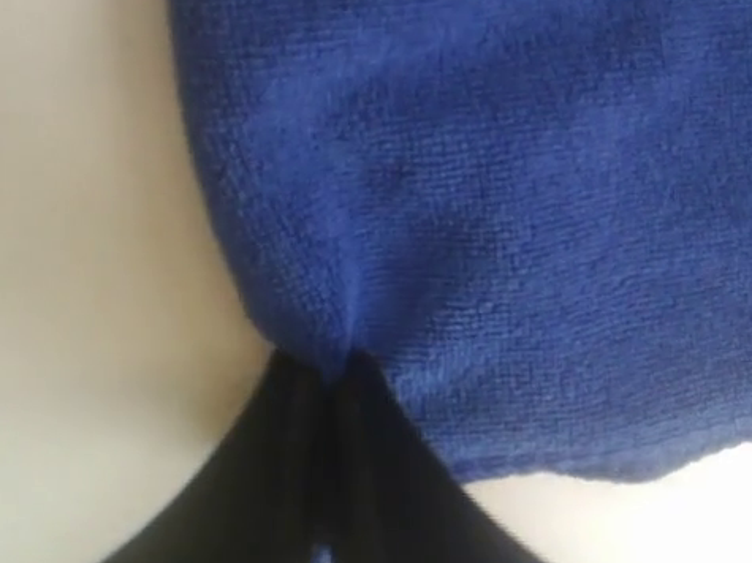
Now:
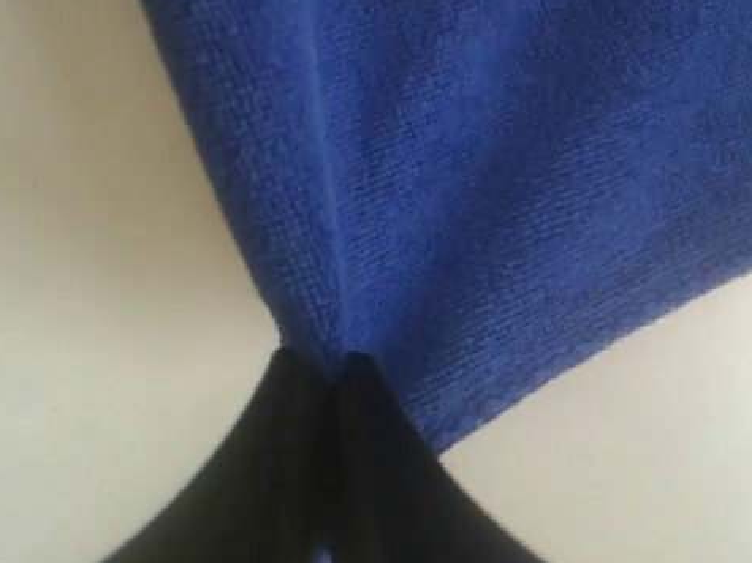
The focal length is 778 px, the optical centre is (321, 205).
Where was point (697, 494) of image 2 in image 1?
out of view
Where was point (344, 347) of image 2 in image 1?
on the gripper
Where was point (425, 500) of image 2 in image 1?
on the gripper
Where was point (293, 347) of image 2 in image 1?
on the gripper
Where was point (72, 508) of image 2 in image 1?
out of view
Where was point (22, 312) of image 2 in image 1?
out of view
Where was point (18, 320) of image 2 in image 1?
out of view
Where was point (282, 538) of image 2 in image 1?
on the gripper
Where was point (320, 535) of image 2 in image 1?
on the gripper
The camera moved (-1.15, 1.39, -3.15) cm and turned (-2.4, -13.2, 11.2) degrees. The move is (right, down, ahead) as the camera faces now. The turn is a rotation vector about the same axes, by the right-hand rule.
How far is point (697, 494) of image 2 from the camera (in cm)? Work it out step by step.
Match in image 1: out of view, so can't triangulate
Depth ≈ 17.4 cm
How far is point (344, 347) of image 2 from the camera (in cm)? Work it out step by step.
Match in image 1: it moves with the camera, so can't triangulate
Depth ≈ 11.7 cm
